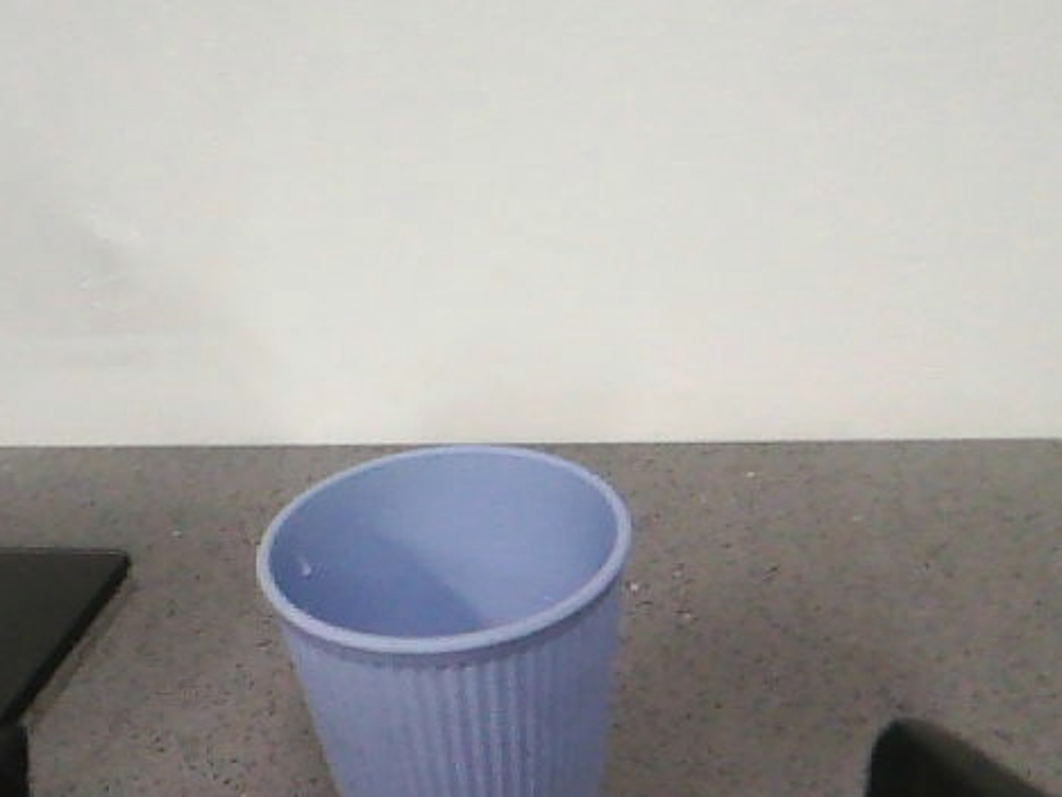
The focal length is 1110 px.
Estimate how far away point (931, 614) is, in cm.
38.0
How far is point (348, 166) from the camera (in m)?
0.48
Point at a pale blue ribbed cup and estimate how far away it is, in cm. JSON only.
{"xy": [441, 582], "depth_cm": 29.2}
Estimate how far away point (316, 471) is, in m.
0.51
